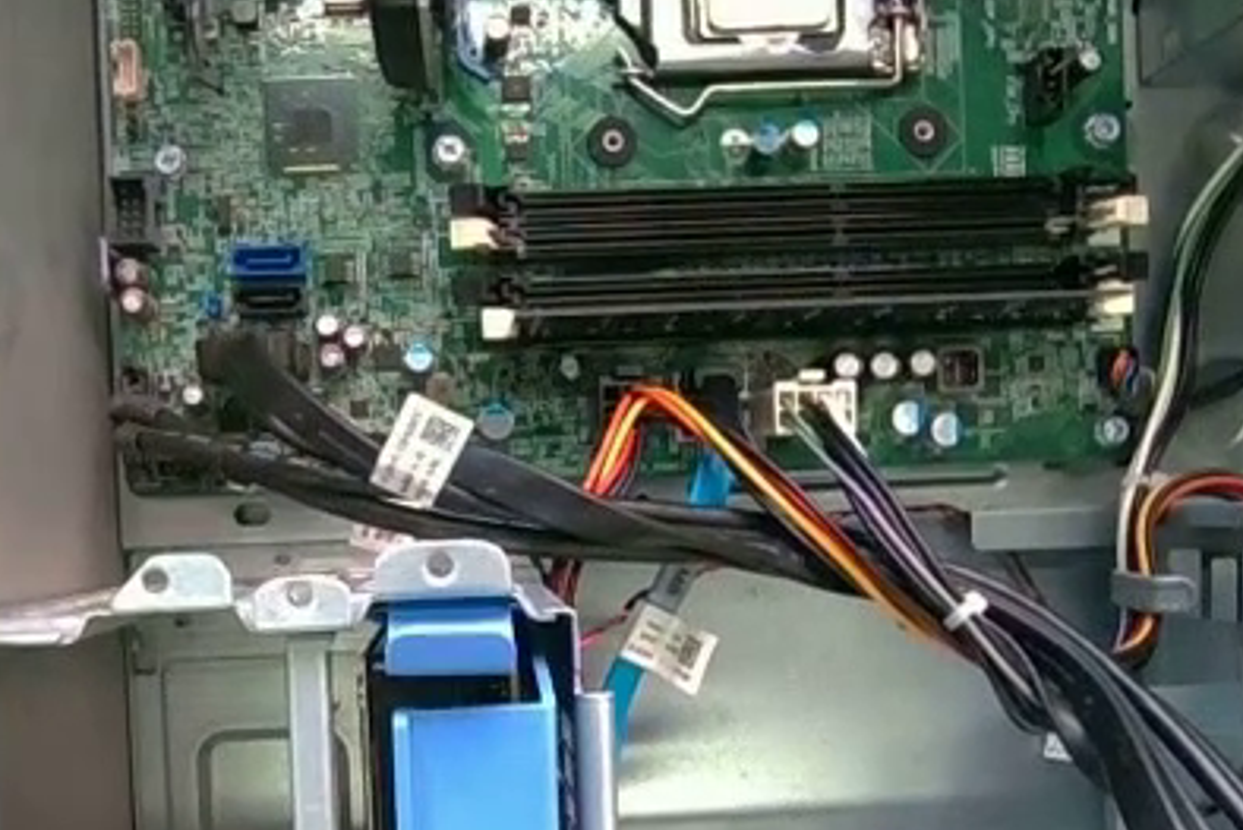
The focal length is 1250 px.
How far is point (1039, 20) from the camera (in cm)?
29.8
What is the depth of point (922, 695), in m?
0.320
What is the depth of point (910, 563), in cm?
24.6
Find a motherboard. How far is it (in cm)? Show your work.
Position in the image: (528, 99)
Edges: (108, 129), (1127, 129)
Size in pixels = 1127 - 108 = 1019 px
Actual size ≈ 24.3 cm
Depth = focal length * actual size / size in pixels = 1250 * 24.3 / 1019 = 29.8 cm
